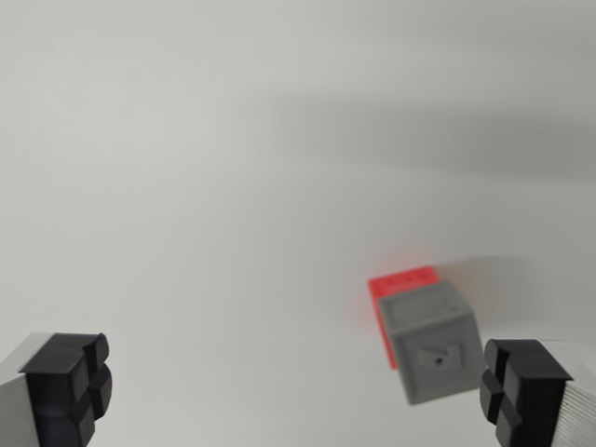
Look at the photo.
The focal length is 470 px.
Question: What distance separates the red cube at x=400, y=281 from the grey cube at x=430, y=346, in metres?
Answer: 0.088 m.

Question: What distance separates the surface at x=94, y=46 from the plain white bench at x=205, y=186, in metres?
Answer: 0.130 m.

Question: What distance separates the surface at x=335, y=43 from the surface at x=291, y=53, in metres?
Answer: 0.034 m.

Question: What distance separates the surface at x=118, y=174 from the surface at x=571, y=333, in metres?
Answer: 0.399 m.

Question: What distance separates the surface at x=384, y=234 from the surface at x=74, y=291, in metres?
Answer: 0.265 m.

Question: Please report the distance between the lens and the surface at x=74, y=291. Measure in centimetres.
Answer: 40.2 cm.

